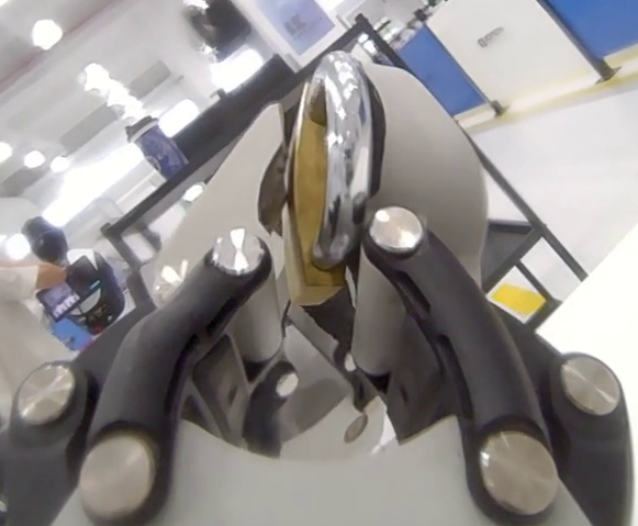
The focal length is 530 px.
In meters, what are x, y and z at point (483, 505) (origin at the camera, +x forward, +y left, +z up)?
(0.071, -0.020, -0.028)

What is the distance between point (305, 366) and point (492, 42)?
4166 millimetres

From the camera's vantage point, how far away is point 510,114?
4234mm

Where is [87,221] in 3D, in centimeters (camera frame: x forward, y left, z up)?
(674.1, 289.8, 51.7)

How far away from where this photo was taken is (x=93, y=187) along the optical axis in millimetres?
6680

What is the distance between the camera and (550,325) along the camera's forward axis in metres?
0.639

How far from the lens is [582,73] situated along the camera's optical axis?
3293 millimetres

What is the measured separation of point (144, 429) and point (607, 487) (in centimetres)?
5.9

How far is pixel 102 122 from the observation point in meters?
6.442

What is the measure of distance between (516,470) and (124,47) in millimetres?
6564

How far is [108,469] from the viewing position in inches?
2.85

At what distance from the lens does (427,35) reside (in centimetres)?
435.4

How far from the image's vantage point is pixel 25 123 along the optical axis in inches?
232.81
